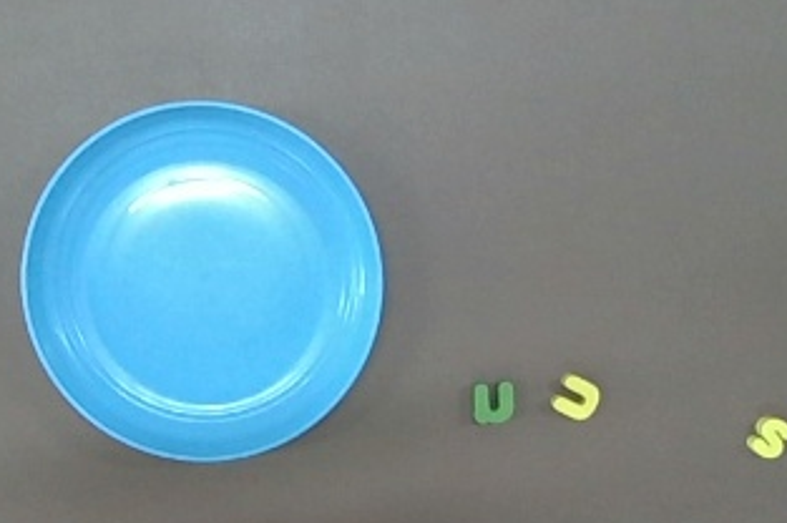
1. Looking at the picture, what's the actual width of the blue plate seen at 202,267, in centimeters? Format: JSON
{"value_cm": 19.6}
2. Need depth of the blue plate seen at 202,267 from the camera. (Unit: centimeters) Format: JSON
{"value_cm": 55.1}
